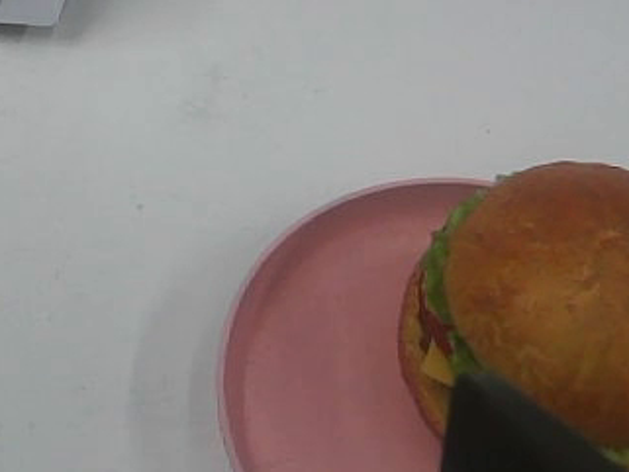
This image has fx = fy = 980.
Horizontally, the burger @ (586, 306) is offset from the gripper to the right.
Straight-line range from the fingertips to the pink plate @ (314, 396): 28.7cm.
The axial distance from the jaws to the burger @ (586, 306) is 15.9cm.
